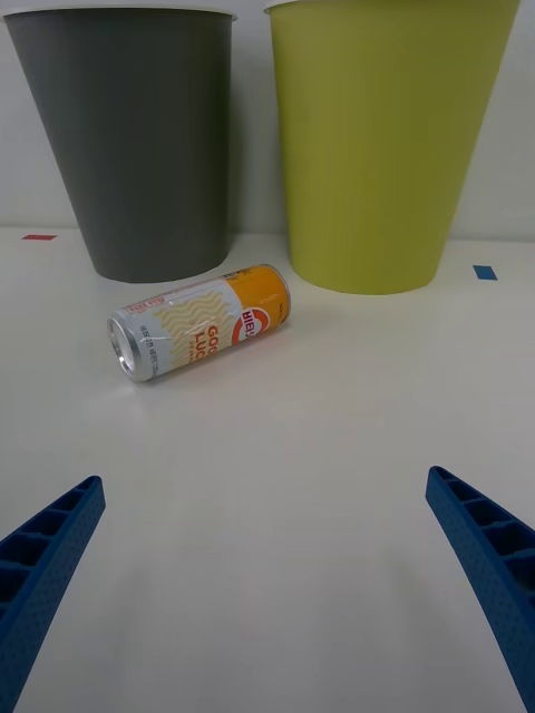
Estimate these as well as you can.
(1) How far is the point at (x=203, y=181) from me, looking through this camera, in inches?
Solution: Around 16.9 in
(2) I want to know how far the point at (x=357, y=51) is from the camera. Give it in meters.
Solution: Around 0.308 m
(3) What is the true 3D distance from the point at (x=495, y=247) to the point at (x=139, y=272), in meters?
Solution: Around 0.415 m
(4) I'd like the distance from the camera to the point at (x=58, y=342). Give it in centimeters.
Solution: Around 36.3 cm
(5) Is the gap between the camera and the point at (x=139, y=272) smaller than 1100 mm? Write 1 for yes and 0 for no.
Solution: 1
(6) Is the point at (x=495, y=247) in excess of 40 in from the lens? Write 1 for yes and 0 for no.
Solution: 0
